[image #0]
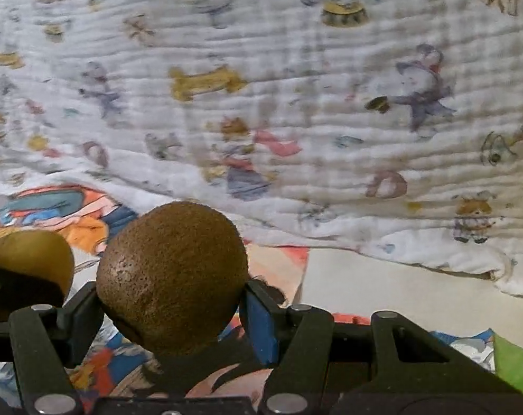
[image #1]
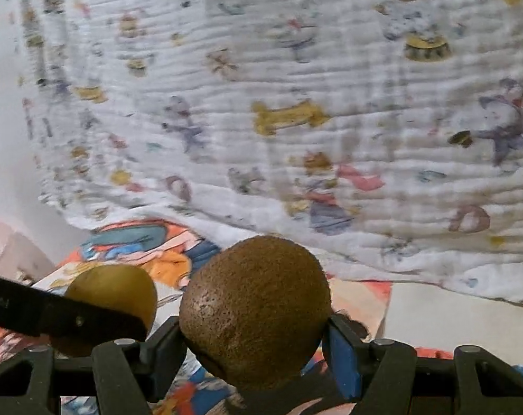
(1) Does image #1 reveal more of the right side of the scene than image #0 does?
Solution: No
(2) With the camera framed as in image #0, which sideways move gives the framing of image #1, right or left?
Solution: Left
